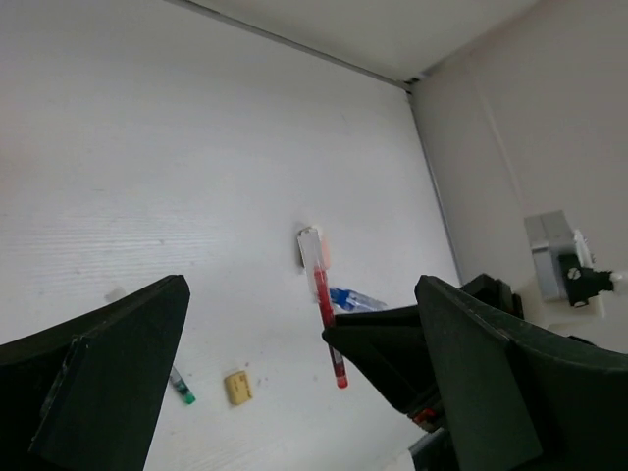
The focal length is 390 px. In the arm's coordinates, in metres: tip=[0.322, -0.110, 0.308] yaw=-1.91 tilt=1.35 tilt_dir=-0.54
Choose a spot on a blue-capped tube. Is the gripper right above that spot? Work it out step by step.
Blue-capped tube: pixel (353, 296)
Going straight down, the gripper lands at: (101, 350)
Gap right in the picture ≈ 0.321 m
Gap up in the picture ≈ 0.098 m
Picture right, in the arm's axes = (cos(yaw), sin(yaw)) = (cos(-1.91), sin(-1.91)) = (-0.333, -0.943)
Picture up, in the arm's axes = (-sin(yaw), cos(yaw)) = (0.943, -0.333)
Move = gap right × picture right + gap up × picture up = 0.321 × (-0.333, -0.943) + 0.098 × (0.943, -0.333) = (-0.014, -0.335) m
New position = tip + move = (0.322, -0.110) + (-0.014, -0.335) = (0.308, -0.445) m
Distance to move = √((-0.014)² + (-0.335)²) = 0.335 m
Lined up (within 0.02 m)? 0.335 ≥ 0.02, so no
